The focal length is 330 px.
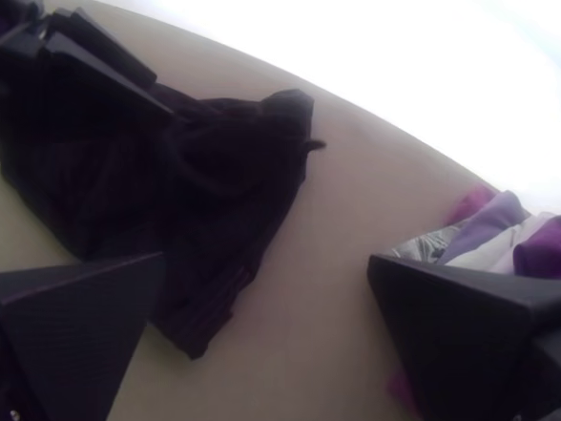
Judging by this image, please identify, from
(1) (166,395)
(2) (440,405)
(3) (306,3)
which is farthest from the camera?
(3) (306,3)

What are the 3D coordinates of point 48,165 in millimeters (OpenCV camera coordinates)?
(-247, -42, 283)

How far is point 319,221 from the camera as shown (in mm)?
326

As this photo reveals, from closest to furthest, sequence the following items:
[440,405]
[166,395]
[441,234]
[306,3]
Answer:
[440,405] → [166,395] → [441,234] → [306,3]

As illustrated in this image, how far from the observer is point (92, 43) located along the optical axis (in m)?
0.167

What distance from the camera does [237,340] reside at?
0.266 metres

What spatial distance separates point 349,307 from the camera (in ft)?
0.967

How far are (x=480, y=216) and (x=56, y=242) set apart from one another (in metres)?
0.415

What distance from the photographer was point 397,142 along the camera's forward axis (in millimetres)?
389

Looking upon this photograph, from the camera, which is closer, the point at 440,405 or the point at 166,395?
the point at 440,405

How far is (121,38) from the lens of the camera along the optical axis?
388 millimetres

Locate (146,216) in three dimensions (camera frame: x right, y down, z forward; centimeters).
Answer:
(-11.6, 0.7, 26.9)

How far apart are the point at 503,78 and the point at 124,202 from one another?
61.6 centimetres

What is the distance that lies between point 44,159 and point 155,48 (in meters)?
0.217

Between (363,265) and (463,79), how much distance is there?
432 mm

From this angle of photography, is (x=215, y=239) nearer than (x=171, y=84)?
Yes

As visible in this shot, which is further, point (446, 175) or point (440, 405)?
point (446, 175)

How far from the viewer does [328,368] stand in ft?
0.879

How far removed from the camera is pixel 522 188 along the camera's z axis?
1.923 feet

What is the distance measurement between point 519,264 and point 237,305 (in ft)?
0.763

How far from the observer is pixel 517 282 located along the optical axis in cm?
5.6

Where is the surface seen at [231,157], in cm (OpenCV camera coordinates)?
(-4.6, -4.9, 30.0)

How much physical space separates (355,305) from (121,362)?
251 mm
